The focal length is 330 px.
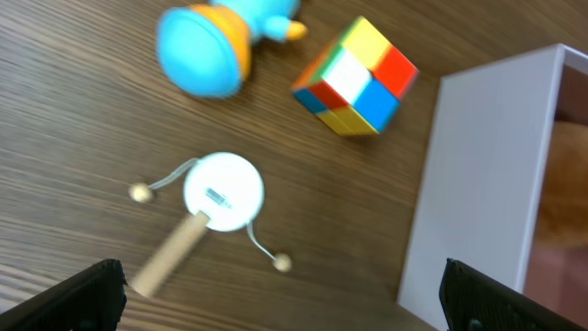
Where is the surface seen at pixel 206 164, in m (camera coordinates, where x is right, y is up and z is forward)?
(-0.056, 0.000, 0.209)

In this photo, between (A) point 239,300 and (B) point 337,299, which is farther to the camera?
(B) point 337,299

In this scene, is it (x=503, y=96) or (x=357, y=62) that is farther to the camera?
(x=503, y=96)

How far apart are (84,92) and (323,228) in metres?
0.181

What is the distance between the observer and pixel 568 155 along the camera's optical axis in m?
0.227

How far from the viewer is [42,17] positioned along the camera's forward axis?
0.605 ft

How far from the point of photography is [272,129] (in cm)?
23.3

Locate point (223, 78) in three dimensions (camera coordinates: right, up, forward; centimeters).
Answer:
(-3.9, 4.9, 18.2)

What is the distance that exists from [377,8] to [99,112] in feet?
0.705

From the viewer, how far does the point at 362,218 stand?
0.849 feet

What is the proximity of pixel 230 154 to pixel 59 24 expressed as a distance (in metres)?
0.126

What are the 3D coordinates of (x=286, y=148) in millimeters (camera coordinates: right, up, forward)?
(-5, 12, 237)

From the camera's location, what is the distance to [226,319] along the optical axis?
225 millimetres

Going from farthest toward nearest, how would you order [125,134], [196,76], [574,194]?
[574,194] → [125,134] → [196,76]

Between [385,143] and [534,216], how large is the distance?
10.8cm

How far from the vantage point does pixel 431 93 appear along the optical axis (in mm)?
279

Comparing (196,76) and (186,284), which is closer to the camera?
(196,76)

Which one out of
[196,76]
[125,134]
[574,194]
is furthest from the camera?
[574,194]

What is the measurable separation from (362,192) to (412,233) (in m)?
0.057

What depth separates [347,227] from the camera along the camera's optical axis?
0.255m

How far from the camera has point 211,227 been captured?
21.0cm

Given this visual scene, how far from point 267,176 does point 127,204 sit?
91 millimetres

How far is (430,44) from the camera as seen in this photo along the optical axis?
277 millimetres
